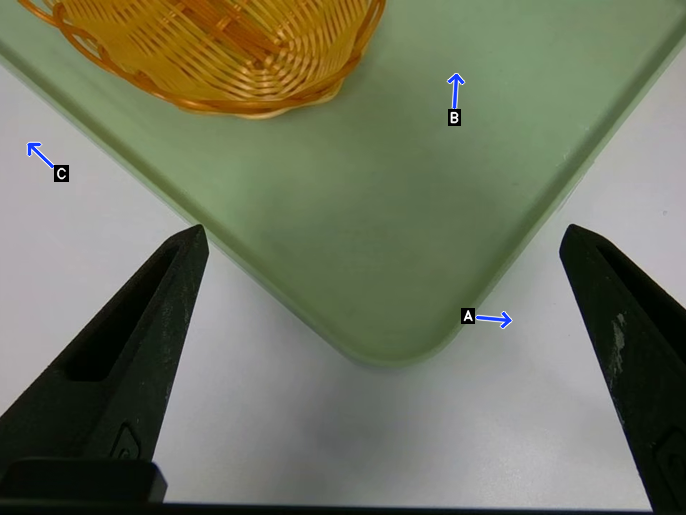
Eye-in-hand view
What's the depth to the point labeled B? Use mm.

~225mm

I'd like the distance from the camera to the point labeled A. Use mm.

~207mm

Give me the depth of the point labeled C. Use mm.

~239mm

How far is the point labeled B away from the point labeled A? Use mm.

~119mm

